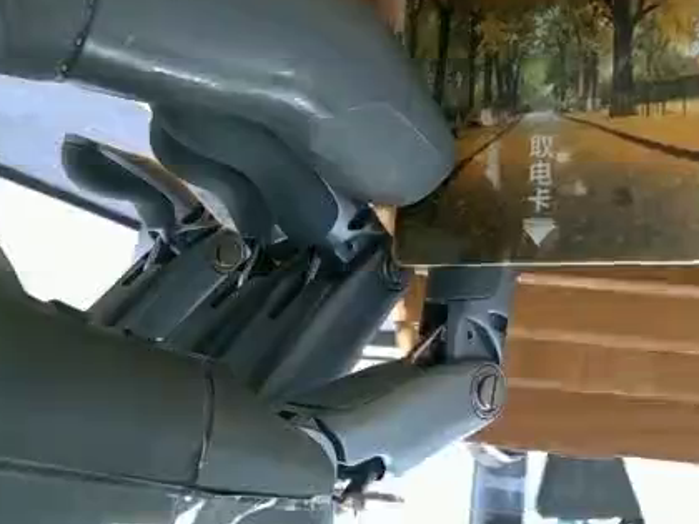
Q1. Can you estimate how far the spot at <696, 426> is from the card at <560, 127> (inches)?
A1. roughly 5.6 in

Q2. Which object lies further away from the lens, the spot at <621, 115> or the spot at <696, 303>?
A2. Looks like the spot at <696, 303>.

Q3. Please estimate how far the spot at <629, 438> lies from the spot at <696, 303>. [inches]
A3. The distance is about 2.5 in.

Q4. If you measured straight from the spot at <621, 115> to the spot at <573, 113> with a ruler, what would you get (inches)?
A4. About 0.3 in apart.

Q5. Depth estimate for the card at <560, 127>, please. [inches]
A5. 4.6 in from the camera.

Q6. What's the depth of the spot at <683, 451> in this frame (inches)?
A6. I'd say 8.5 in.

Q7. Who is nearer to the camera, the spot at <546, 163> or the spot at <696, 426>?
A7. the spot at <546, 163>

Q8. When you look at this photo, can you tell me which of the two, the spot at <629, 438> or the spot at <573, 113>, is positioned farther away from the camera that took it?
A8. The spot at <629, 438> is the more distant one.

